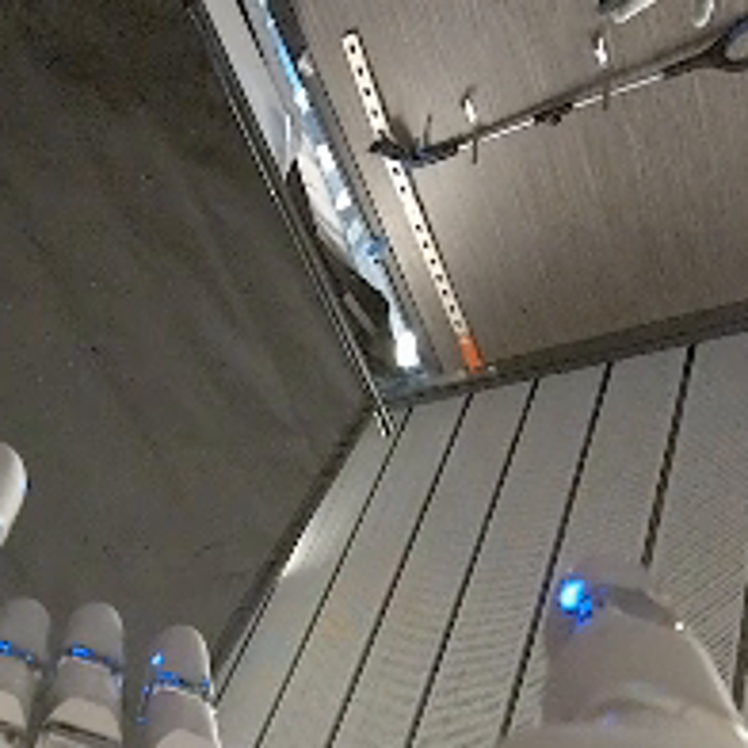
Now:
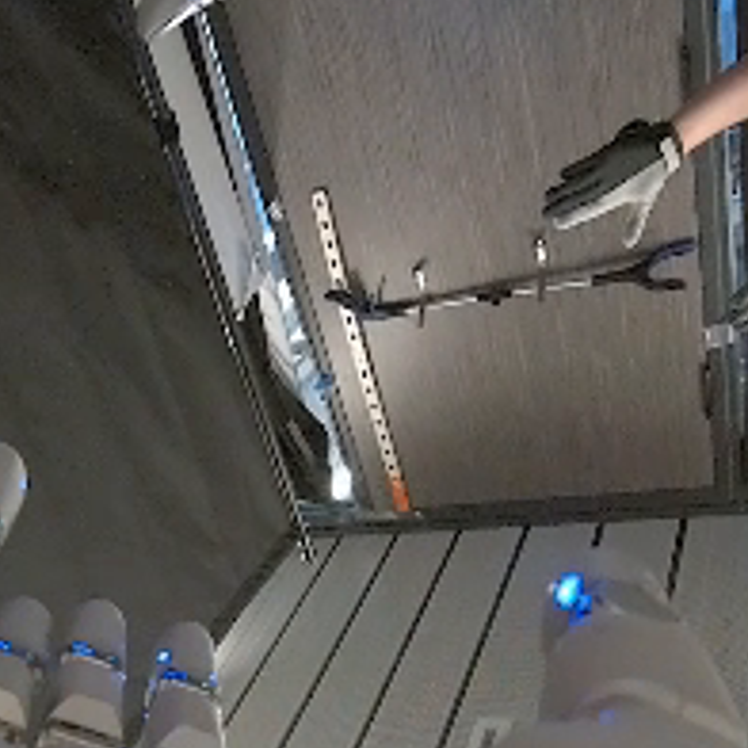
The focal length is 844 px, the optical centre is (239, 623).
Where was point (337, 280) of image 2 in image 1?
[380, 130]
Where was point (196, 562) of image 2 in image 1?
[273, 448]
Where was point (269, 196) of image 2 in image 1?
[297, 51]
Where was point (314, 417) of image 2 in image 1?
[370, 285]
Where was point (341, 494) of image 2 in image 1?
[407, 361]
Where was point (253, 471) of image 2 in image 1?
[320, 343]
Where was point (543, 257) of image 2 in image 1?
[604, 58]
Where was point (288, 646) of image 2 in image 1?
[372, 523]
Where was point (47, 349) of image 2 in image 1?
[99, 250]
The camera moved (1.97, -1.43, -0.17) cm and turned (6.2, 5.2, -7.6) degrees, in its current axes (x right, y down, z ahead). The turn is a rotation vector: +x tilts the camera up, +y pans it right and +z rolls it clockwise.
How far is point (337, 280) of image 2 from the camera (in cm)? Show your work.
Same point in image 1: (380, 130)
Lens distortion: small, but non-square pixels can throw off triangulation
Depth ≈ 185.9 cm
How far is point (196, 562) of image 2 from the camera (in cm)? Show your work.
Same point in image 1: (273, 448)
Lens distortion: small, but non-square pixels can throw off triangulation
Depth ≈ 110.5 cm
